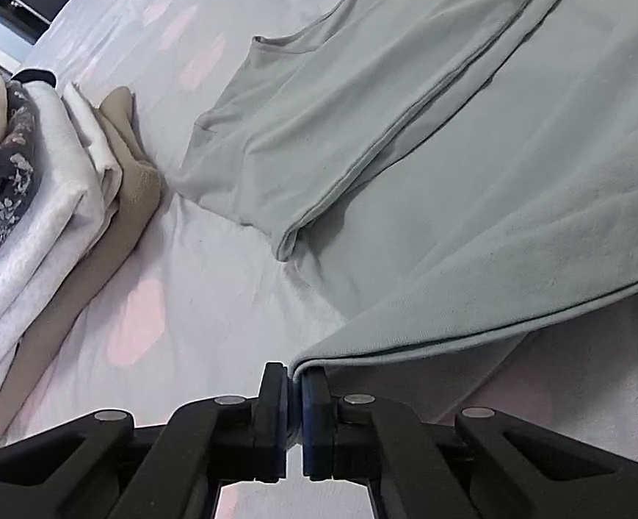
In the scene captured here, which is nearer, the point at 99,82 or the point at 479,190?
the point at 479,190

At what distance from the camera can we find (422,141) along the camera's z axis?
300 millimetres

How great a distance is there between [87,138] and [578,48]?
1.327 ft

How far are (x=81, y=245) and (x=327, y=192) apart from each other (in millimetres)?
210

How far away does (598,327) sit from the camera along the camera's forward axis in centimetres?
20.2

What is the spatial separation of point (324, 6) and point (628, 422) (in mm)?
397

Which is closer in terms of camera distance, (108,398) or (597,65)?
(597,65)

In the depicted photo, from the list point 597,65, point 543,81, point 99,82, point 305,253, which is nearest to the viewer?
point 597,65

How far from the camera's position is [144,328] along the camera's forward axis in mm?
389

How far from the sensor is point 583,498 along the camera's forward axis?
64mm

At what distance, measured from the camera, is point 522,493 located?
68 millimetres

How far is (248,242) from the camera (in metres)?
0.356

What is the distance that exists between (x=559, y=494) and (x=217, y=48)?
21.26 inches

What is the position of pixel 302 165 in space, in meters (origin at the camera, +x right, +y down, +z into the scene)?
(-0.009, -0.055, 0.319)

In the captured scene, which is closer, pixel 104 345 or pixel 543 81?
pixel 543 81

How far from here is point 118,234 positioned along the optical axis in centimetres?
42.4

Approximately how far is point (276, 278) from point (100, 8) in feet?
3.073

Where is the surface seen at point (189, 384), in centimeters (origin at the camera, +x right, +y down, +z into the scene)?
(-8.3, 8.0, 33.7)

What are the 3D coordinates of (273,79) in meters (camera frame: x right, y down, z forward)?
(-0.035, -0.142, 0.416)

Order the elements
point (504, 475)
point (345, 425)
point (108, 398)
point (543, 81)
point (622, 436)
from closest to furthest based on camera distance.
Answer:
point (504, 475) < point (345, 425) < point (622, 436) < point (543, 81) < point (108, 398)

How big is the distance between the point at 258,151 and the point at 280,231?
0.063m

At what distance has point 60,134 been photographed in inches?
16.91

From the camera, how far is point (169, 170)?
46.3 cm
